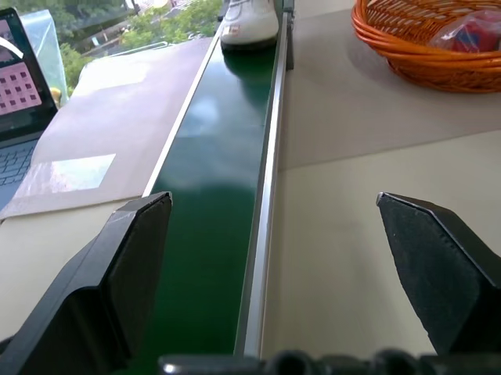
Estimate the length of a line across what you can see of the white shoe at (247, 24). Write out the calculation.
True size ≈ 6.6 cm
Endpoints: (222, 24), (278, 24)
Size in the image = 278 - 222 = 56 px
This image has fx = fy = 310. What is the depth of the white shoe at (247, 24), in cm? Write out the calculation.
Distance = focal length · true size / size in the image = 310 · 6.6 / 56 = 36.5 cm
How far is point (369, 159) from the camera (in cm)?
29.5
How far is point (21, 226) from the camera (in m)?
0.317
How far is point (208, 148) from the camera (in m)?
0.241
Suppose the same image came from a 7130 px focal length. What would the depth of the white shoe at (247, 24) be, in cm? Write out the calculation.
Distance = focal length · true size / size in the image = 7130 · 6.6 / 56 = 840.3 cm
